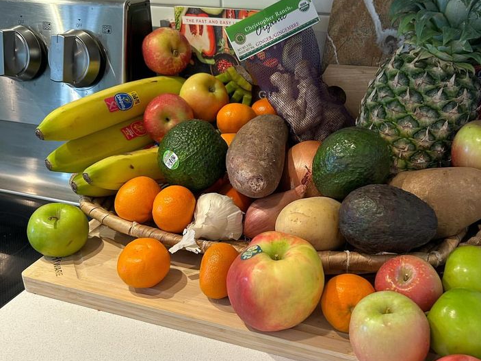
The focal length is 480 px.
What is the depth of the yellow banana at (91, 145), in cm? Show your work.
Edge pixels: (46, 167), (145, 129)
Actual size ~ 20.6 cm
Size in the image = sqrt((145 - 46)**2 + (167 - 129)**2) = 106 px
Distance from the camera = focal length * actual size / size in the image = 480 * 20.6 / 106 = 93.3 cm
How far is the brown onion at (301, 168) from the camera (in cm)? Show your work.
Edge pixels: (309, 140), (307, 196)
Actual size ~ 9.7 cm
Size in the image = sqrt((309 - 307)**2 + (196 - 140)**2) = 56 px
Distance from the camera = focal length * actual size / size in the image = 480 * 9.7 / 56 = 83.1 cm
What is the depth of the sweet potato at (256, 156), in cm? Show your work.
Edge pixels: (257, 115), (257, 199)
Actual size ~ 13.5 cm
Size in the image = 199 - 115 = 84 px
Distance from the camera = focal length * actual size / size in the image = 480 * 13.5 / 84 = 77.1 cm
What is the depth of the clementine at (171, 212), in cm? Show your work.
Edge pixels: (173, 185), (173, 233)
Actual size ~ 7.6 cm
Size in the image = 233 - 185 = 48 px
Distance from the camera = focal length * actual size / size in the image = 480 * 7.6 / 48 = 76.0 cm
